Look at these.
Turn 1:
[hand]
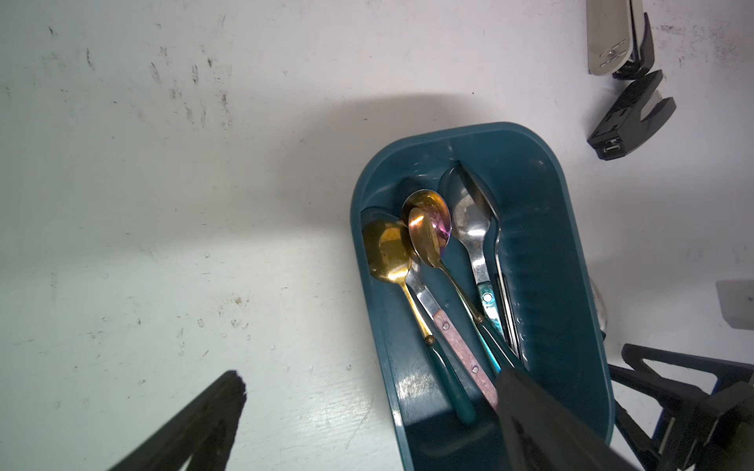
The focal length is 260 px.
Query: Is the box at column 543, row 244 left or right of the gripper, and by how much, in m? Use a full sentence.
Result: The left/right gap between the gripper fingers and the box at column 543, row 244 measures 0.141 m right.
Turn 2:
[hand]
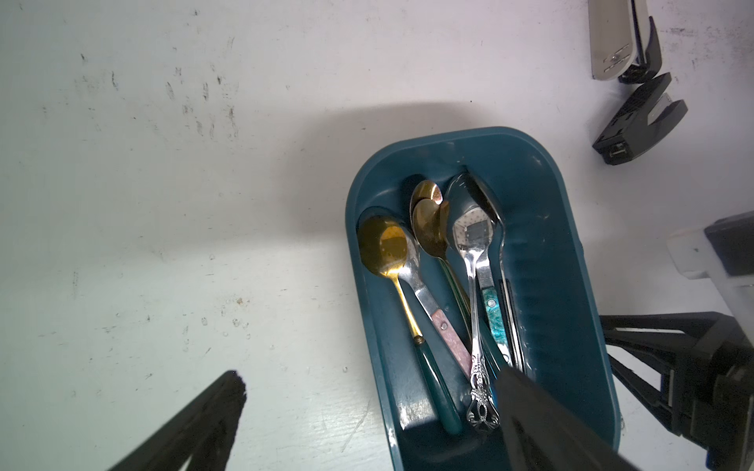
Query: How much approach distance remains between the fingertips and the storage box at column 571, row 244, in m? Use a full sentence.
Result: The approach depth from the fingertips to the storage box at column 571, row 244 is about 0.107 m.
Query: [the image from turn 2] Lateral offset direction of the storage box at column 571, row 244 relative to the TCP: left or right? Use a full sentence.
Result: Relative to my fingers, the storage box at column 571, row 244 is on my right.
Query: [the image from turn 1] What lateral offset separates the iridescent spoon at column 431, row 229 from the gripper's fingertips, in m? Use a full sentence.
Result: Centering the tool tip on the iridescent spoon at column 431, row 229 calls for a sideways translation of 0.046 m right.
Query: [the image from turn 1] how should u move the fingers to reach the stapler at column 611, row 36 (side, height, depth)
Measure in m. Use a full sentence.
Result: The arm brings its fingertips to the stapler at column 611, row 36 by translating the gripper 0.259 m right, 0.137 m up and 0.282 m forward.
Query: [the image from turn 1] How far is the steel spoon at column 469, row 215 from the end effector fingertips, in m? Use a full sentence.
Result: The steel spoon at column 469, row 215 sits 0.166 m from the gripper's fingertips.
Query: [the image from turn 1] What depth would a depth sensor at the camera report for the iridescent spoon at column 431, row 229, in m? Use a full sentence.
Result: As far as I can tell, the iridescent spoon at column 431, row 229 is 0.209 m from the camera.
